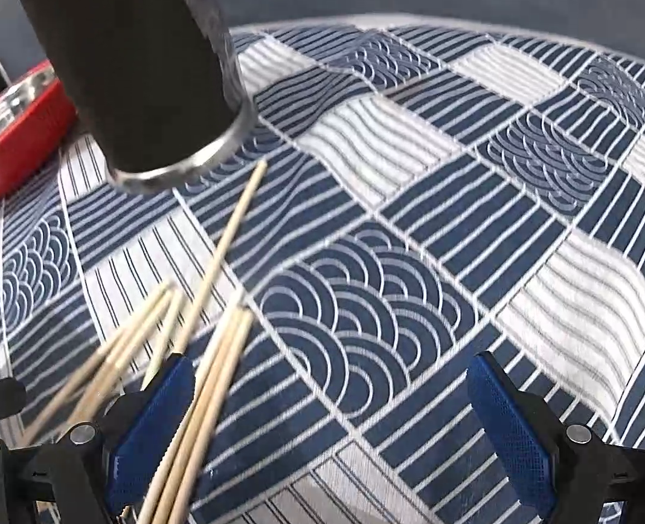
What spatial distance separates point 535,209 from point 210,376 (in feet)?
0.58

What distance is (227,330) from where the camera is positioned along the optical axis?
155 millimetres

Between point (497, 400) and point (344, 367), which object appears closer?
point (497, 400)

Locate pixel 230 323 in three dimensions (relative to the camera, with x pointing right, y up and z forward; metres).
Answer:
(-0.040, -0.027, 0.157)

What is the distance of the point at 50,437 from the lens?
13.4 centimetres

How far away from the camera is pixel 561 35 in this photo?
0.860 ft

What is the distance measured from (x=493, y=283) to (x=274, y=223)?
0.11 metres

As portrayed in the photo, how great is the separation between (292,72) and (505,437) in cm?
27.8

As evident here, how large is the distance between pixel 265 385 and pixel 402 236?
91 mm

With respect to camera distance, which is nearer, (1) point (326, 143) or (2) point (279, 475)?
(2) point (279, 475)

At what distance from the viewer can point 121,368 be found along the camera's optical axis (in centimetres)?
15.1

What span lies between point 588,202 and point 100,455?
0.24 metres

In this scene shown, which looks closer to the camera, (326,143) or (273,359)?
(273,359)

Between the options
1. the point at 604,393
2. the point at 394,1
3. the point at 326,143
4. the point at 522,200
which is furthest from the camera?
the point at 394,1

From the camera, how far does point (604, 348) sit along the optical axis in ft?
0.42

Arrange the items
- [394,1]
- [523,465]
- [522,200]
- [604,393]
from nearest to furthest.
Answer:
[523,465] → [604,393] → [522,200] → [394,1]

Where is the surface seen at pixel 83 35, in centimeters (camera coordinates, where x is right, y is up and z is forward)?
(-11.5, 10.8, 12.6)

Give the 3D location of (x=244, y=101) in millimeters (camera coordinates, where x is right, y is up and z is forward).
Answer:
(-52, 107, 228)

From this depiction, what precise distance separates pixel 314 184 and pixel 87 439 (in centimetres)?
16.2

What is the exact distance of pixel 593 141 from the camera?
194mm

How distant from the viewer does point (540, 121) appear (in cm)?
20.8

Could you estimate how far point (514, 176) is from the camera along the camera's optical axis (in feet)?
0.60

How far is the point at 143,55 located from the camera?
14.8 centimetres
